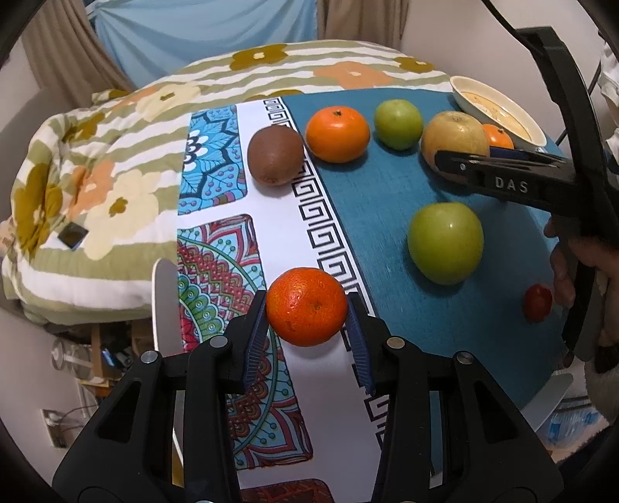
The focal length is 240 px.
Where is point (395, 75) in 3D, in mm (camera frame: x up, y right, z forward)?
(629, 339, 729)

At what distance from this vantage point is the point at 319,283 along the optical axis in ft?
0.331

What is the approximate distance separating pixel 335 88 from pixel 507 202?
0.643 m

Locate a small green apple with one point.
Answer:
(399, 124)

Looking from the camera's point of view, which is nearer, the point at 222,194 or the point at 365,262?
the point at 365,262

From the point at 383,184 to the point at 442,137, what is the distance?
6.9 centimetres

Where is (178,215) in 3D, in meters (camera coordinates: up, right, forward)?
(0.018, -0.112, 0.184)

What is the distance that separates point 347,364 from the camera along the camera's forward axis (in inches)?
5.01

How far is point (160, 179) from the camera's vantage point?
0.474 meters

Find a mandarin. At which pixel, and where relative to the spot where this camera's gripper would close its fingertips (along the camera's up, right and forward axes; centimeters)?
(306, 306), offset (0.6, 0.0, -3.6)

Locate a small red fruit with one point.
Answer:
(538, 303)

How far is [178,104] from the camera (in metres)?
0.649

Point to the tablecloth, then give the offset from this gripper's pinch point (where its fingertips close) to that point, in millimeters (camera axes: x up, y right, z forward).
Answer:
(333, 240), offset (32, 18, 41)

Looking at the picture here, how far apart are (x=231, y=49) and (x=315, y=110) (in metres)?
1.333

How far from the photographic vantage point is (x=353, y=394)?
11.7 cm

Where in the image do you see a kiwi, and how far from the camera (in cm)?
[276, 155], 17.6 cm

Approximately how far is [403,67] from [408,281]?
3.430 feet

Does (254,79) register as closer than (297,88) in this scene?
No

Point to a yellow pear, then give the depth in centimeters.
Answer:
[455,136], 15.8 centimeters

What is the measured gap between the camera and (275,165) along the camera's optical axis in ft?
0.574

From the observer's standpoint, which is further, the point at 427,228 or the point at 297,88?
the point at 297,88

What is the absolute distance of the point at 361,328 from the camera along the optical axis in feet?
0.274

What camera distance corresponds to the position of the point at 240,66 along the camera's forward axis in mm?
791
